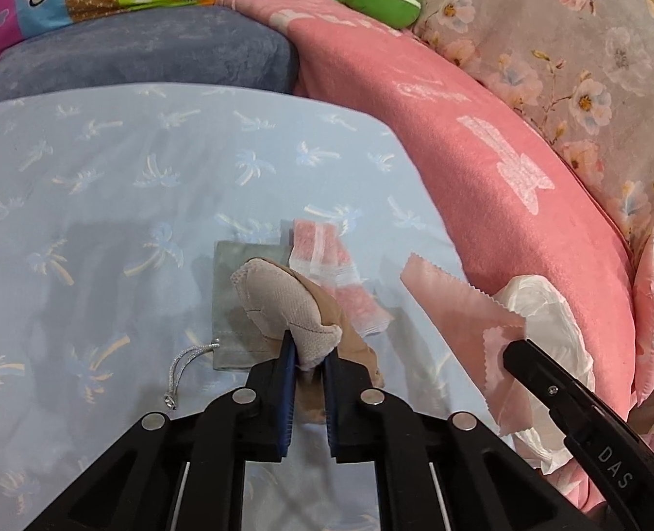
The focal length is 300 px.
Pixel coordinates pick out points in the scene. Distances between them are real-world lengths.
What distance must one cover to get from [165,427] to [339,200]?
10.12 inches

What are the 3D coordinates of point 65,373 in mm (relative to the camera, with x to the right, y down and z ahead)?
(-167, 70, 127)

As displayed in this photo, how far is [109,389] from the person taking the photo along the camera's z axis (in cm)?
13.7

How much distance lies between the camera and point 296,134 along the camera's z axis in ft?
1.058

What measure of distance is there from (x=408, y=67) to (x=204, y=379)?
665 mm

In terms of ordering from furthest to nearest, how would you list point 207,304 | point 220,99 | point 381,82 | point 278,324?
1. point 381,82
2. point 220,99
3. point 207,304
4. point 278,324

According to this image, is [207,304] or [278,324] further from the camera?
[207,304]

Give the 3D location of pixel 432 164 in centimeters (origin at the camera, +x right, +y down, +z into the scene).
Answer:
(16.7, -15.8, 43.2)

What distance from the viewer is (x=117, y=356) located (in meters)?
0.149

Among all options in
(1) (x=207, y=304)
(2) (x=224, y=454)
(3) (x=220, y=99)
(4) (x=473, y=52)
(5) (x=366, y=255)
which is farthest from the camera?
(4) (x=473, y=52)

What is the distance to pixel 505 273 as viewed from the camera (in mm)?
402

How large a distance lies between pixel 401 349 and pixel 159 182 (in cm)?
24.9

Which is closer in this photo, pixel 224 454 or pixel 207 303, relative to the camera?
pixel 224 454

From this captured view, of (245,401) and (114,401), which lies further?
(114,401)

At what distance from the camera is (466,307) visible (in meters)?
0.165

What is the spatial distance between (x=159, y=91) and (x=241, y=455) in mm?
399

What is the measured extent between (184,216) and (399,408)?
0.694 ft

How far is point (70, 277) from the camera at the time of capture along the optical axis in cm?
15.6

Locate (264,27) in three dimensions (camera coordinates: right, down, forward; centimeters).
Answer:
(-14.2, -57.4, 54.1)

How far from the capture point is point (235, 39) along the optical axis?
1.555 ft

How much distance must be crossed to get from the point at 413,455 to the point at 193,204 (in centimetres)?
23.3

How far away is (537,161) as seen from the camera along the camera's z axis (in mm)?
551

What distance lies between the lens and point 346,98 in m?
0.504
